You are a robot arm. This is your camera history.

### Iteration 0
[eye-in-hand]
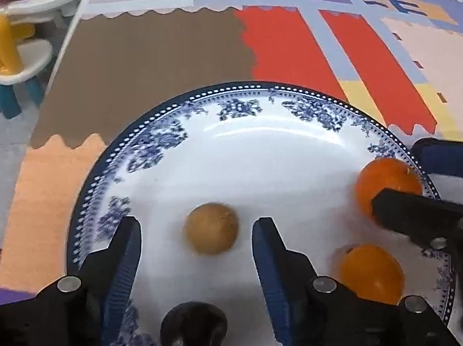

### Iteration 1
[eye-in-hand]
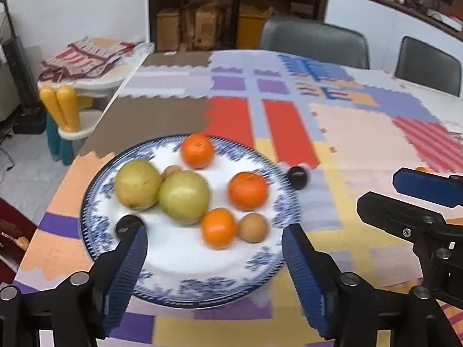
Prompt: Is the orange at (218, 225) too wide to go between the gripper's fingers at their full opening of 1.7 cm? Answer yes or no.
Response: yes

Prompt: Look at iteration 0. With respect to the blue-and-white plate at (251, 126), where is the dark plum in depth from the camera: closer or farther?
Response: closer

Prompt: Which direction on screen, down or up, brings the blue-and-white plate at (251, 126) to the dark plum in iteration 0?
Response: down

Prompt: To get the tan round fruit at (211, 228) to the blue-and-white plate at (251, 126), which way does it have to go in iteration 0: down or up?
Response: up

